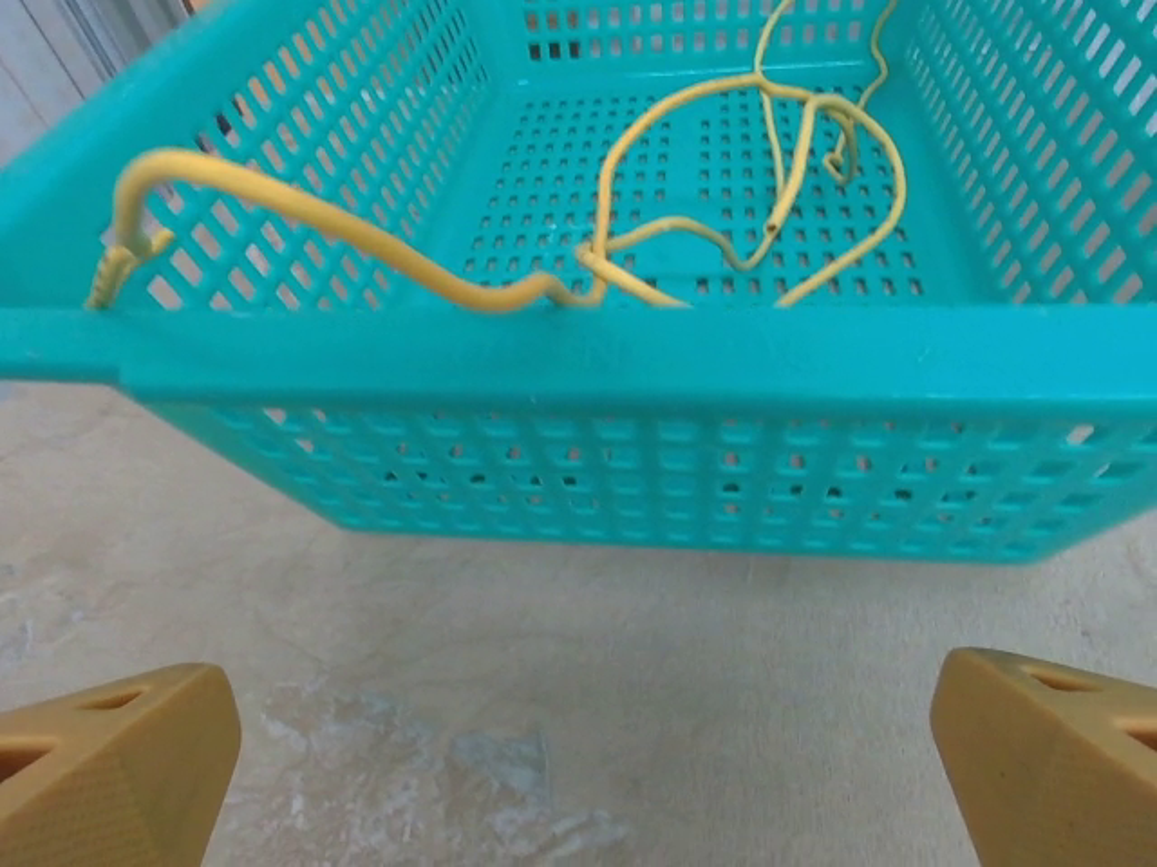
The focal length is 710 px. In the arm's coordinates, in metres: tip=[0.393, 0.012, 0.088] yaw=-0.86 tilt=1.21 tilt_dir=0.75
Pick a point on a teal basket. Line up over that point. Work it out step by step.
Teal basket: pixel (950, 405)
Spot straight below the gripper: (612, 827)
Offset right in the image ≈ 0.046 m
Offset up in the image ≈ 0.017 m
Image right, in the arm's axes = (cos(yaw), sin(yaw)) = (cos(-0.86), sin(-0.86)) = (0.652, -0.758)
Image up, in the arm's axes = (-sin(yaw), cos(yaw)) = (0.758, 0.652)
Move = offset right · image right + offset up · image up = 0.046 · (0.652, -0.758) + 0.017 · (0.758, 0.652) = (0.043, -0.024) m
Target = tip + move = (0.393, 0.012) + (0.043, -0.024) = (0.436, -0.012) m
Length of the move = √(0.043² + (-0.024)²) = 0.049 m
Lined up before moving (within 0.02 m)? 0.049 ≥ 0.02, so no
